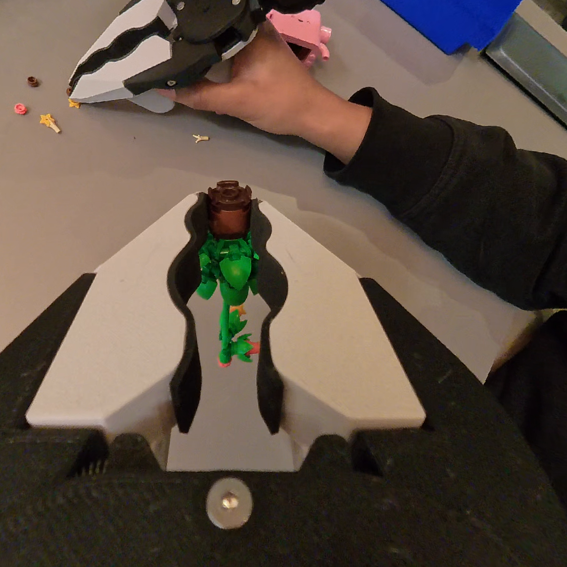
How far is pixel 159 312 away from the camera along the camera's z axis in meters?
0.083

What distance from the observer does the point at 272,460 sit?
287mm

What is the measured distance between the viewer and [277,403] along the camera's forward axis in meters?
0.077

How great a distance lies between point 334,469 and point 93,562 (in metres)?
0.033

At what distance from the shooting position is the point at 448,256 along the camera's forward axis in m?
0.375

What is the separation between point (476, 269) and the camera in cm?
37.5

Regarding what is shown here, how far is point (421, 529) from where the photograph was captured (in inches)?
2.14

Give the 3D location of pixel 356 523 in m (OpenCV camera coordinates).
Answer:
(0.008, 0.029, 0.054)

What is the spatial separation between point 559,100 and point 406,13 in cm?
22.1

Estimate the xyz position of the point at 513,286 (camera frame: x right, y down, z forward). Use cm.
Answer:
(20.3, -0.2, 38.3)

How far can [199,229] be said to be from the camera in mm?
116

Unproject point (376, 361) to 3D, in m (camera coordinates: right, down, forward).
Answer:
(0.017, 0.014, 0.079)

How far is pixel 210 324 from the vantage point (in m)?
0.287

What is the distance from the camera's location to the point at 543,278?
375 millimetres
